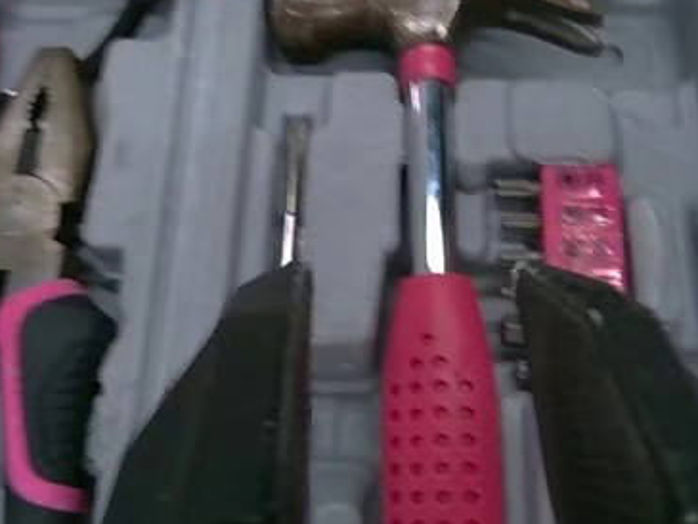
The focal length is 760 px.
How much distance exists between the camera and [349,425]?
0.495ft

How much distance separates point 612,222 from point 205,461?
115 millimetres

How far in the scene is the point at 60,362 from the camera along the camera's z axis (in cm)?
14.3

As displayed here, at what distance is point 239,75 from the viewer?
163mm

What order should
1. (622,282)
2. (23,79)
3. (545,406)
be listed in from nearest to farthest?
(545,406)
(622,282)
(23,79)

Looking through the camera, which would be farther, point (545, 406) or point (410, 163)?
point (410, 163)

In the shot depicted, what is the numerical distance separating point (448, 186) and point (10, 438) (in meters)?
0.10

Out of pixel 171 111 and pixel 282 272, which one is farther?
pixel 171 111

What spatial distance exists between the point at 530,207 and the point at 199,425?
11.0cm

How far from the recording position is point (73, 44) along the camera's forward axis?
181 mm

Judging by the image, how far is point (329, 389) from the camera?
15.2 cm

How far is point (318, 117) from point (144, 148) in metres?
0.04

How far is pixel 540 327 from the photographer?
0.09 meters

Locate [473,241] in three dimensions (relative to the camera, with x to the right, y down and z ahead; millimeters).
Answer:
(26, -4, 159)

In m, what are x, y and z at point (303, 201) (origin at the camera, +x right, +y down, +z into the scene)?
(-0.010, -0.013, 0.158)

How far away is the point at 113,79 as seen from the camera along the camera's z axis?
0.17m

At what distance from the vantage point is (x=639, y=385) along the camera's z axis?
0.07 m

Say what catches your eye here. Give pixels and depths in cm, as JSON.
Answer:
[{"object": "hammer", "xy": [429, 190], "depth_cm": 15.8}]
